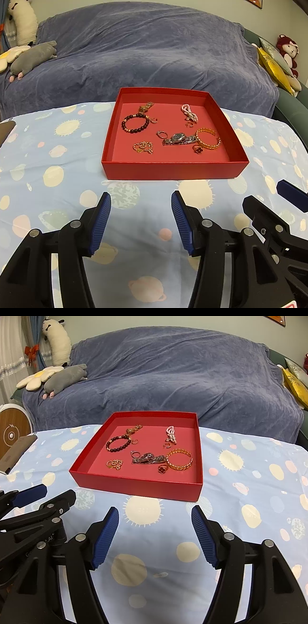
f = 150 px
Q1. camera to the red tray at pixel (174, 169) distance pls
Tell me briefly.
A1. Its depth is about 213 mm.

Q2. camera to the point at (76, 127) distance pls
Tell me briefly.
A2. Its depth is about 307 mm.

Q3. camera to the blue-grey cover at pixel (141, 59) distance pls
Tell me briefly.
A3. Its depth is about 690 mm.

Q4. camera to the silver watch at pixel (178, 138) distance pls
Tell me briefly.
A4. Its depth is about 286 mm.

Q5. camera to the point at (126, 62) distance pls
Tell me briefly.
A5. Its depth is about 673 mm.

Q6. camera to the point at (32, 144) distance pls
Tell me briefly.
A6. Its depth is about 262 mm.

